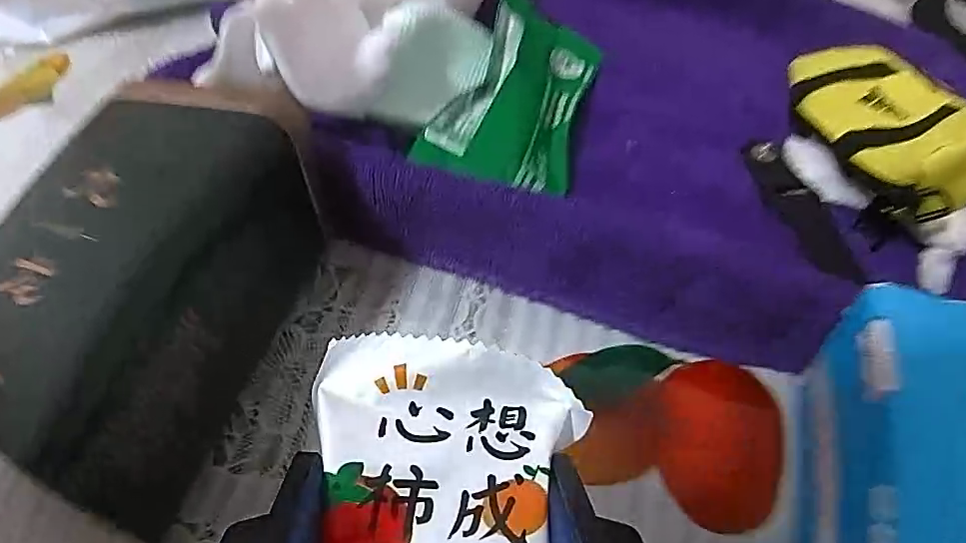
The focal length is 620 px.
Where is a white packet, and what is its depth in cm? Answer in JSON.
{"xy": [439, 434], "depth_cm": 11.6}
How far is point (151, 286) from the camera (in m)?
0.130
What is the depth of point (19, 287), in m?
0.129
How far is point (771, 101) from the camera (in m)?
0.230
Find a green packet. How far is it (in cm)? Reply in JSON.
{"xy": [505, 132], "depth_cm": 20.2}
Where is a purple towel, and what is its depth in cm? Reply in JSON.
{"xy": [660, 245], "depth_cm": 15.3}
